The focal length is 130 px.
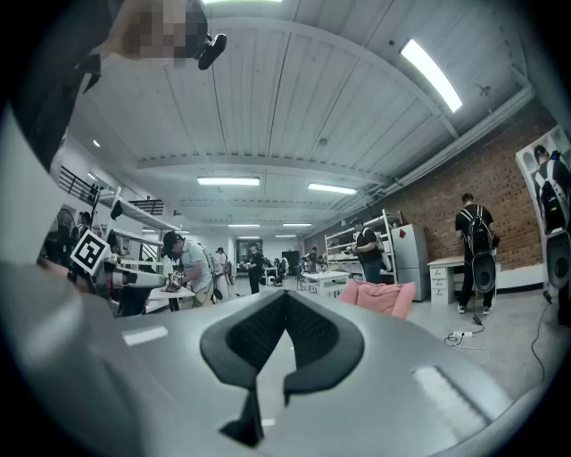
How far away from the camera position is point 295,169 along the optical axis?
2425 mm

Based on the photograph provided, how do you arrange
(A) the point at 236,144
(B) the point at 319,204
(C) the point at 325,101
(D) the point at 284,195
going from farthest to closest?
(B) the point at 319,204, (D) the point at 284,195, (A) the point at 236,144, (C) the point at 325,101

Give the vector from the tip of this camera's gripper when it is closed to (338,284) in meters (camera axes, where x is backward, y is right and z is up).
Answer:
(-2.205, 0.959, -1.081)

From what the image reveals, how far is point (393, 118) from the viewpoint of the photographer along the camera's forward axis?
1394mm

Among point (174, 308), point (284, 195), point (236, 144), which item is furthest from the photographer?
point (284, 195)

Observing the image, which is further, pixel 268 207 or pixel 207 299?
pixel 268 207

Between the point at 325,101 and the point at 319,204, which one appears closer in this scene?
the point at 325,101

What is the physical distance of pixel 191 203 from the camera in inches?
146.62

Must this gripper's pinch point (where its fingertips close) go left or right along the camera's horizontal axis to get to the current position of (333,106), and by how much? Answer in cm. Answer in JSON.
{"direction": "right", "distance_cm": 60.8}

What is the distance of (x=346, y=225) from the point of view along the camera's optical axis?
4.70m

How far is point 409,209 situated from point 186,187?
5636mm

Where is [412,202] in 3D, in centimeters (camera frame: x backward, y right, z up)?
(-248.2, 295.4, 51.8)

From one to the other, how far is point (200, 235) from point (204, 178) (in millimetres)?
3996

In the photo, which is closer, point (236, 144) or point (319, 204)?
point (236, 144)

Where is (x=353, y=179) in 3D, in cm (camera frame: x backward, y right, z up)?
(-311.9, 167.0, 112.2)

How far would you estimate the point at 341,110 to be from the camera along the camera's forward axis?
143.4cm

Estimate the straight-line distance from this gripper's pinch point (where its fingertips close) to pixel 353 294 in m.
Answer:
1.24

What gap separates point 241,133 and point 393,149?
9.133 ft

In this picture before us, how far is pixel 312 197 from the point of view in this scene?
4109 mm

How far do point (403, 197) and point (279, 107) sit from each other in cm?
338.5

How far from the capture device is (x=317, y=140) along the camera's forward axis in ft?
6.55

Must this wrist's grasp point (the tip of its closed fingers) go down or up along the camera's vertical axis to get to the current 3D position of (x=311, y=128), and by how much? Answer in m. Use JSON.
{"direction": "up", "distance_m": 1.500}

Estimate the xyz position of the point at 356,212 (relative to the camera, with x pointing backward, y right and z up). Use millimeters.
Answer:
(-4518, 2466, 402)

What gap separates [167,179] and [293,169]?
296.4 centimetres

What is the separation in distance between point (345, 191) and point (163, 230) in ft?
15.58

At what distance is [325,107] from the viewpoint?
1.42m

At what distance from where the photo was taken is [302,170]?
2461 millimetres
